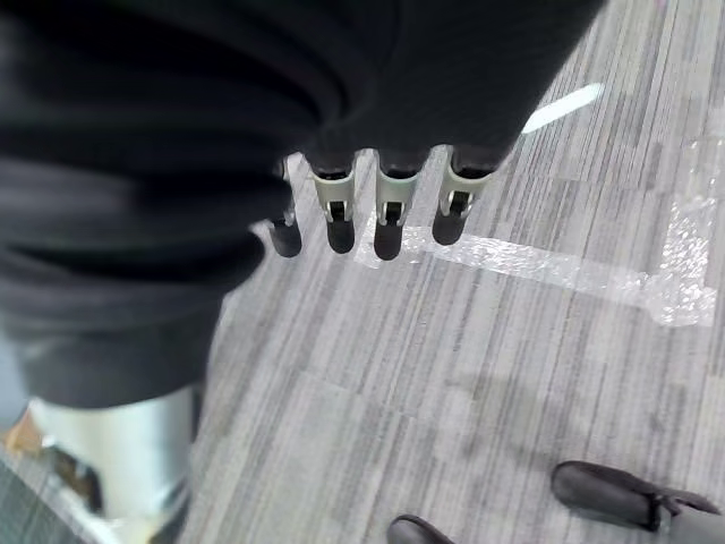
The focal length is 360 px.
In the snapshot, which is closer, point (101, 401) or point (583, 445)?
point (101, 401)

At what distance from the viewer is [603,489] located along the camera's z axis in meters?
0.440

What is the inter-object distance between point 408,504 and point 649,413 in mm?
345

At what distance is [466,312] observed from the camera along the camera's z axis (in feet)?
1.846

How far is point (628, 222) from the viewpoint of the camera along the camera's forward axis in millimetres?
522

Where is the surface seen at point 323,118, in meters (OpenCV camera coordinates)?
(-0.004, -0.033, 0.068)

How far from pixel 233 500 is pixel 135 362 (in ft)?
2.163

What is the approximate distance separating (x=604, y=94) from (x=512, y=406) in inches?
20.40

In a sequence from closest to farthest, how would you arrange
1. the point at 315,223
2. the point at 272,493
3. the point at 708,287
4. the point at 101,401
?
1. the point at 101,401
2. the point at 708,287
3. the point at 272,493
4. the point at 315,223

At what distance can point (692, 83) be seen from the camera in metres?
0.536

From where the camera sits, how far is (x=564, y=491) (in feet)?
1.502

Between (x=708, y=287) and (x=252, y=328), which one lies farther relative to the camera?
(x=252, y=328)

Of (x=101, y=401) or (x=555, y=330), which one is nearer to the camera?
(x=101, y=401)

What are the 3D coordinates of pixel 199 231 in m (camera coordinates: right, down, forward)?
(-0.025, -0.010, 0.062)

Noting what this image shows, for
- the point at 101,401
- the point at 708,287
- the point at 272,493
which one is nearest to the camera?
the point at 101,401

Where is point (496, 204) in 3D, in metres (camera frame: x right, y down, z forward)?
(0.250, -0.139, 0.589)

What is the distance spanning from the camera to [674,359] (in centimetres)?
46.6

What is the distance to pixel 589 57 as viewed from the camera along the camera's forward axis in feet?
1.959

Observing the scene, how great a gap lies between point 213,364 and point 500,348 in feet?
1.693

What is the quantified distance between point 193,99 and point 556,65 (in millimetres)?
67

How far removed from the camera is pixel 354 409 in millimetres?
581

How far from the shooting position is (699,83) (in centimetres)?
53.3

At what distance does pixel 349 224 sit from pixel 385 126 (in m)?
0.086
